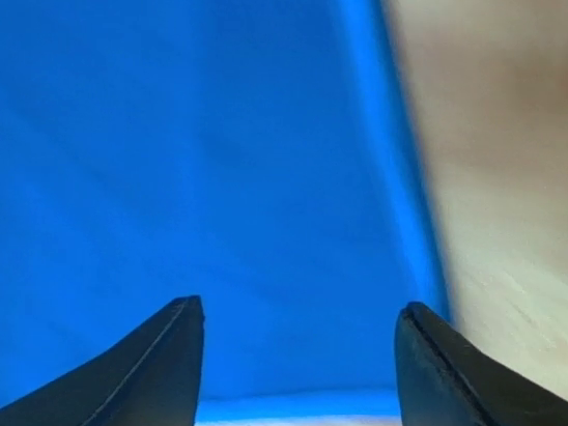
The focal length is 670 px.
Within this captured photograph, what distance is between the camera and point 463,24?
19.0 cm

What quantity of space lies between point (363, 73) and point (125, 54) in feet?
0.27

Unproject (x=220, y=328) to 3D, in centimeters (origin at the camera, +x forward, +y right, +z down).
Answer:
(25.7, -2.4, 4.4)

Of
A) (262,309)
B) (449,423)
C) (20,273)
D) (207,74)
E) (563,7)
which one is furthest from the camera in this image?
(20,273)

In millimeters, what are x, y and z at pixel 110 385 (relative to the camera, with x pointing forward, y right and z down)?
(95, -25, 25)

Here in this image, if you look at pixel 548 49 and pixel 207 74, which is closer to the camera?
pixel 548 49

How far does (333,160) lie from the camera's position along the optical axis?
0.22 m

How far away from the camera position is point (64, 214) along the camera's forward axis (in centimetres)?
26.0

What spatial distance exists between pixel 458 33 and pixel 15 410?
155 mm

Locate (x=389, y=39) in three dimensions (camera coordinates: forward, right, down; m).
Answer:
(0.198, 0.031, -0.051)

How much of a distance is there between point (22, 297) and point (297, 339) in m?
0.12

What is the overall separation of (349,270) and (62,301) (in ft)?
0.41

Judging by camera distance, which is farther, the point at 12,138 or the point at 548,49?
the point at 12,138

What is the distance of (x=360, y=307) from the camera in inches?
9.18

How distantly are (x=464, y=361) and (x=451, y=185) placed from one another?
0.366 feet

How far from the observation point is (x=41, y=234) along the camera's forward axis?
0.27m

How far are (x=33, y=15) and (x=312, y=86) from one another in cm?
10.2

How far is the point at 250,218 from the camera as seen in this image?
234 millimetres

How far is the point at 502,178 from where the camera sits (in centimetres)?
20.2

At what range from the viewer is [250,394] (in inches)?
10.37

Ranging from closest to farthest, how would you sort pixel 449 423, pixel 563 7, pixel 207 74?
pixel 449 423, pixel 563 7, pixel 207 74

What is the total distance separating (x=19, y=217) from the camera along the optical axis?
0.881 feet

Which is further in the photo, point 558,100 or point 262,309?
point 262,309
